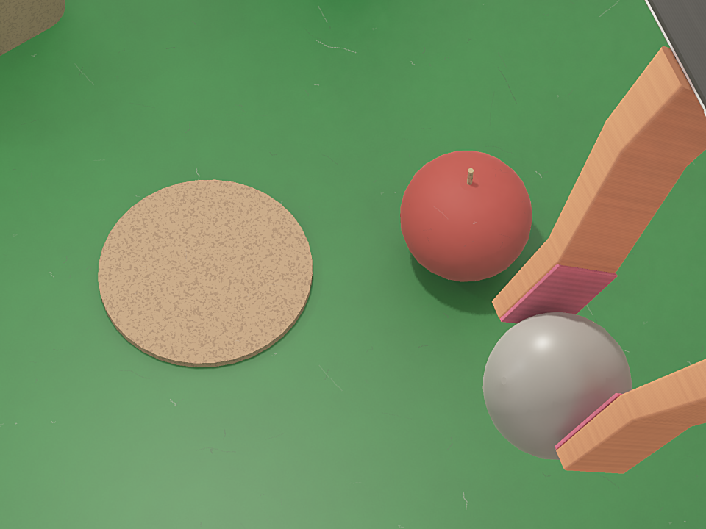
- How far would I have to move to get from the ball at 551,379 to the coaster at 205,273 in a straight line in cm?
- ~43.5 cm.
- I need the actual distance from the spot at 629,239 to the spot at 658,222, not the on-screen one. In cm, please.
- ~42.8 cm.
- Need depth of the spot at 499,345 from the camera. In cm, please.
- ~50.8 cm.
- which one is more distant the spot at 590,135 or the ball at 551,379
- The spot at 590,135.
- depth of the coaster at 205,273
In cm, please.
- ~91.0 cm.
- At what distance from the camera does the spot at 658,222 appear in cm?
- ~93.1 cm.
